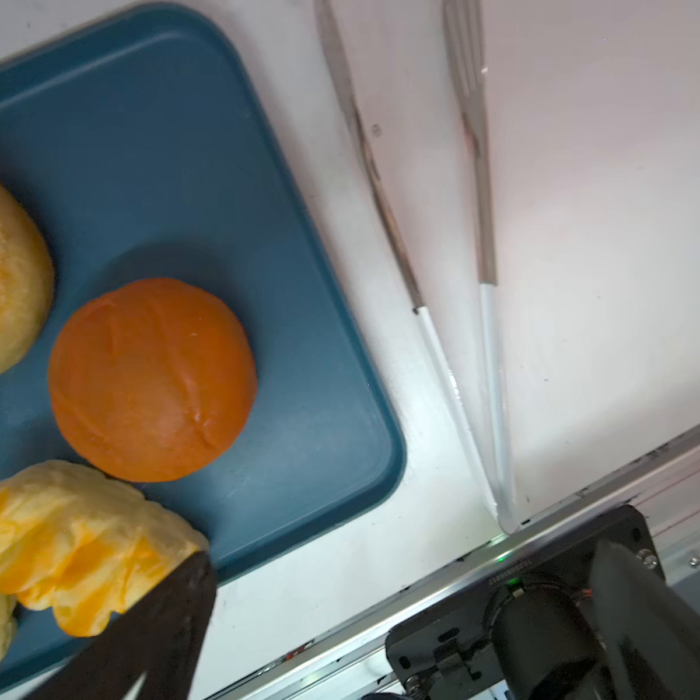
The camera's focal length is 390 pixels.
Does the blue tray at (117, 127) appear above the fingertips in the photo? yes
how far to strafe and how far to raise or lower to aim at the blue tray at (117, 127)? 5.9 inches to the left and 3.7 inches up
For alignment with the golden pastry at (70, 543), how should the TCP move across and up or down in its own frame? 6.6 inches to the left and 3.1 inches down
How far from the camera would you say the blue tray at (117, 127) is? 8.0 inches
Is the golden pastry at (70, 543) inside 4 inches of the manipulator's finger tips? no
